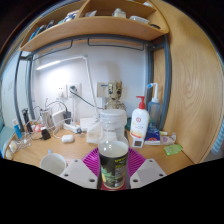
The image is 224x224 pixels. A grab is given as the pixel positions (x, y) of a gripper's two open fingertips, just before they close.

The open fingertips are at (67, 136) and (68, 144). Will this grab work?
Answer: Yes

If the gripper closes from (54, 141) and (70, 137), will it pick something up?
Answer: No

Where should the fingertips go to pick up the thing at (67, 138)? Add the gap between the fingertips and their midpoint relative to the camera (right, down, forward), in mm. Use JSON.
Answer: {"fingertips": [[59, 142], [76, 137]], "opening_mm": 88, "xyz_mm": [-203, 132, 348]}

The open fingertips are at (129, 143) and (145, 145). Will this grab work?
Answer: Yes

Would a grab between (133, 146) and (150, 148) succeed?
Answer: No

